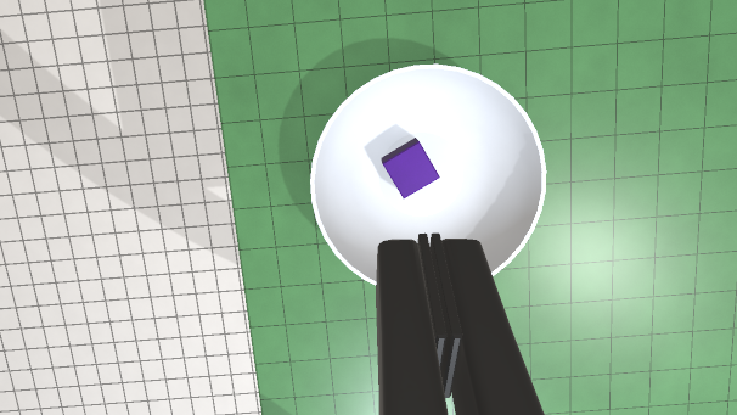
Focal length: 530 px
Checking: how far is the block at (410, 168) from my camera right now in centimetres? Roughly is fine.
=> 39 cm
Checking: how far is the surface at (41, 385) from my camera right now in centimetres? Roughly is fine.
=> 123 cm
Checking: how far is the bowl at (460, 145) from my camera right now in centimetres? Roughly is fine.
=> 41 cm
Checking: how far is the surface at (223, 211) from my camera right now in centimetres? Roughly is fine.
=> 114 cm
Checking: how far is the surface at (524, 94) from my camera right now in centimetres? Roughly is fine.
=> 41 cm
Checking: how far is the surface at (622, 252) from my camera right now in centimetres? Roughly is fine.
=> 44 cm
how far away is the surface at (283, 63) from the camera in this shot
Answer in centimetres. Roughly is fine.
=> 40 cm
